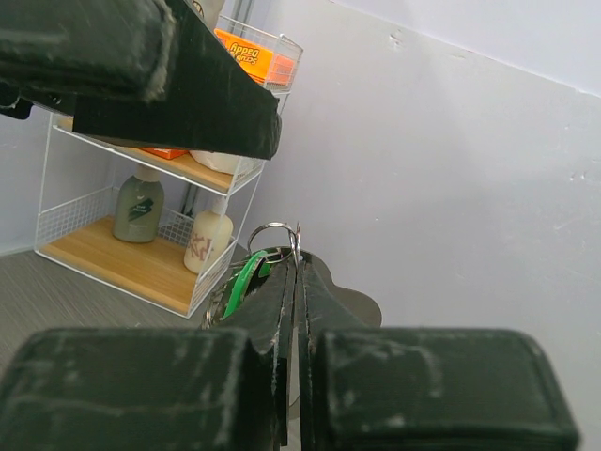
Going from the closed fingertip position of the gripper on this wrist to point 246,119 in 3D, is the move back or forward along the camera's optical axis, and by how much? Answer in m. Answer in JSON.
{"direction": "back", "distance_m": 0.043}

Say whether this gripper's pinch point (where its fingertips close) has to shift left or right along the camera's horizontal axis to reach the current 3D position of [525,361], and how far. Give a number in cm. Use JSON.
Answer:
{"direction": "right", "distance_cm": 2.3}

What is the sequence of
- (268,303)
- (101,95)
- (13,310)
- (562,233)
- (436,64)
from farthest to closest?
(436,64) → (562,233) → (13,310) → (268,303) → (101,95)

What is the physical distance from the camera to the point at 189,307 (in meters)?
0.639

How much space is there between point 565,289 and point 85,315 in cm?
78.9

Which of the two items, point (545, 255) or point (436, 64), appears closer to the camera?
point (545, 255)

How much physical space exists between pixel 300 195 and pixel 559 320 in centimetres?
55.2

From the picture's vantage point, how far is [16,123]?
1.884 feet

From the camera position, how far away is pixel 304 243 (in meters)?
0.863

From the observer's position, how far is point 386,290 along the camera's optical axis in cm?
77.9

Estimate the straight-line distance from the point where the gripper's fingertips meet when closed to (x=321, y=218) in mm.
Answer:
684

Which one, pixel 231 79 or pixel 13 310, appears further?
pixel 13 310

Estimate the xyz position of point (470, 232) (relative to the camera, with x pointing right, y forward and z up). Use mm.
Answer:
(312, 680, -14)

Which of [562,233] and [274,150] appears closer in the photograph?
[274,150]

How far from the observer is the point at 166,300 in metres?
0.650

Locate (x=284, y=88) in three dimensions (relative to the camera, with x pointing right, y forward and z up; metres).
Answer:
(-0.030, 0.609, 0.226)

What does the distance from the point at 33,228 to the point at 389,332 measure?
2.725ft

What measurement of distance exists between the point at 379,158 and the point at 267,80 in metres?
0.331

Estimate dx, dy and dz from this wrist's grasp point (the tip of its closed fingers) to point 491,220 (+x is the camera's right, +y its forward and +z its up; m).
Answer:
(0.345, 0.510, 0.027)

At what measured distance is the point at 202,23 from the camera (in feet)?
0.363

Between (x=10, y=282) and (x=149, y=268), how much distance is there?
214 millimetres

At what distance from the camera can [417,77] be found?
686mm

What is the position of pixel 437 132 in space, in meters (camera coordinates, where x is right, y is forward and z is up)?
(0.252, 0.683, 0.174)

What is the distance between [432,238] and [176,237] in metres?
0.551

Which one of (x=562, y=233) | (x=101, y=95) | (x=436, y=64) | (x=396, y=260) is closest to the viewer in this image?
(x=101, y=95)

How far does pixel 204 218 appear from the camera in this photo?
0.714 m

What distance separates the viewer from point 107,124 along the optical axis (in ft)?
0.394
